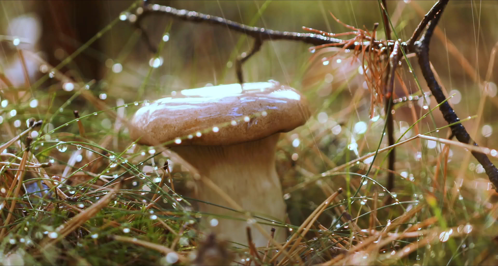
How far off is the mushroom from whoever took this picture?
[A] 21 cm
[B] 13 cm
A
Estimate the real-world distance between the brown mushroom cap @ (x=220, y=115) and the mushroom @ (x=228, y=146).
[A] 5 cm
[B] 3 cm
B
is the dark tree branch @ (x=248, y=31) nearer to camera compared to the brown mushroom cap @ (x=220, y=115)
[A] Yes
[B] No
B
